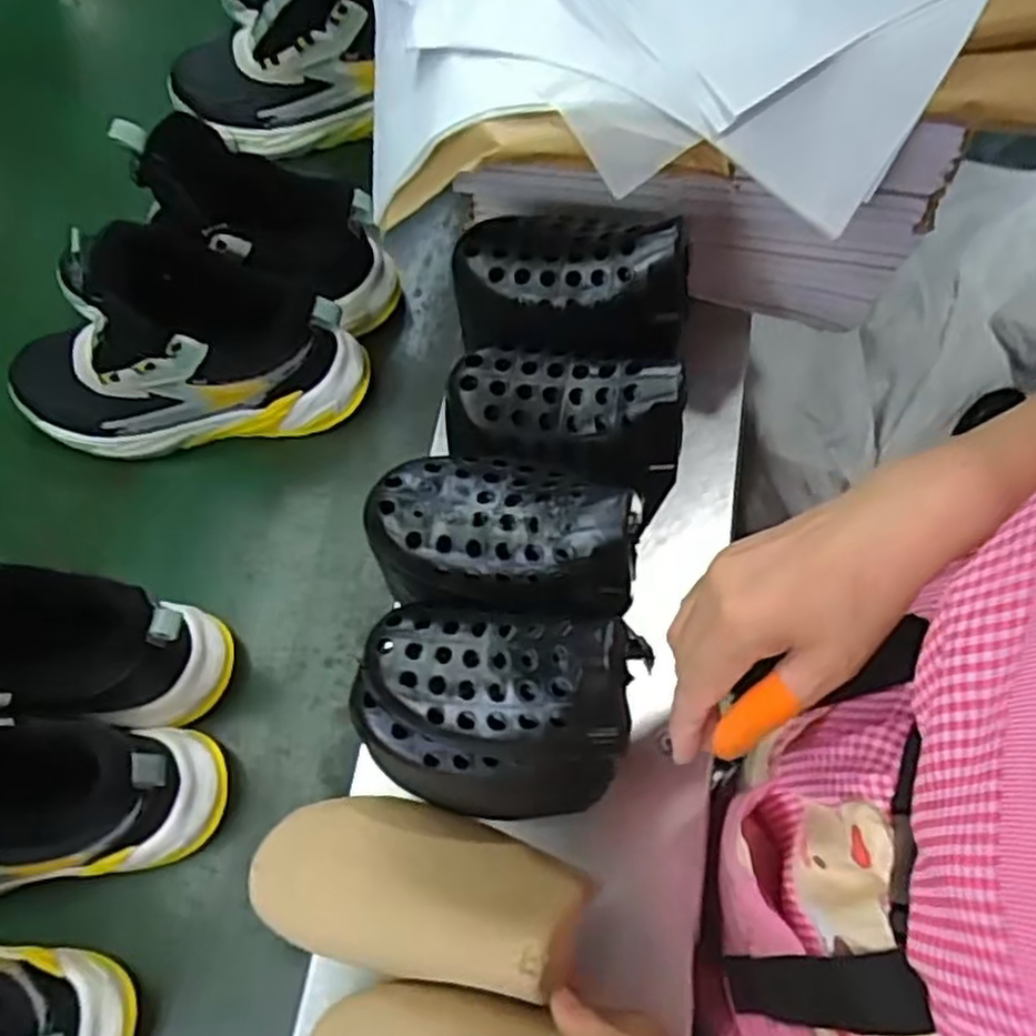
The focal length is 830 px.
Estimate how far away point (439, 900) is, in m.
0.46
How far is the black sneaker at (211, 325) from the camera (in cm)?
63.4
